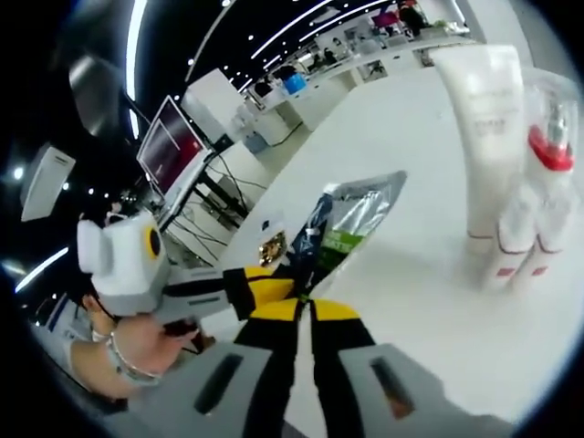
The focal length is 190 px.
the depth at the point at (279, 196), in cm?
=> 46.8 centimeters
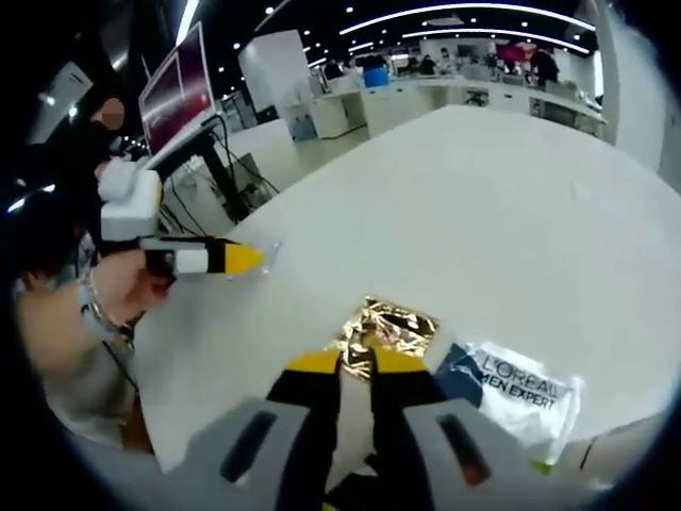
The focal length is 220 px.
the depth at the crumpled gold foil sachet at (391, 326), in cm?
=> 15.7 centimeters
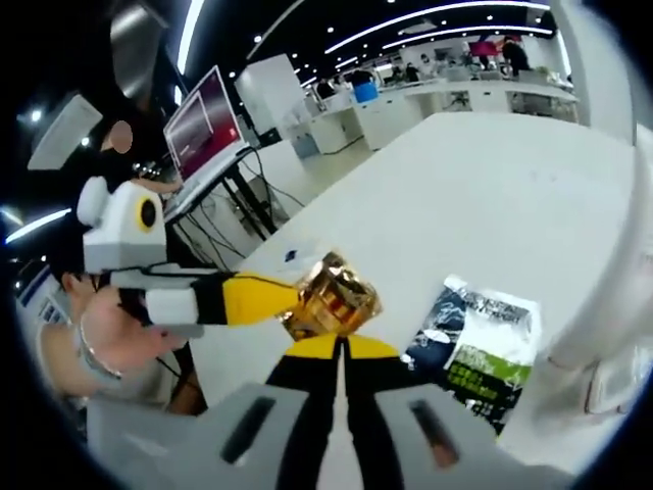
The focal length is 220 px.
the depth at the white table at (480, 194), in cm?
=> 28.5 centimeters
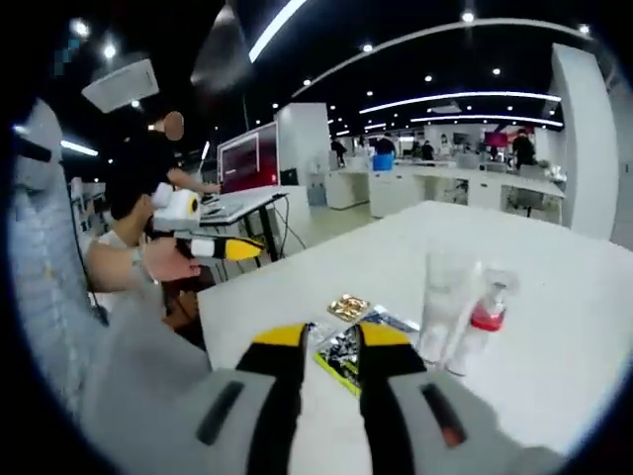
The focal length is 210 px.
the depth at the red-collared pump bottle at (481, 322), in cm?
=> 14.4 centimeters
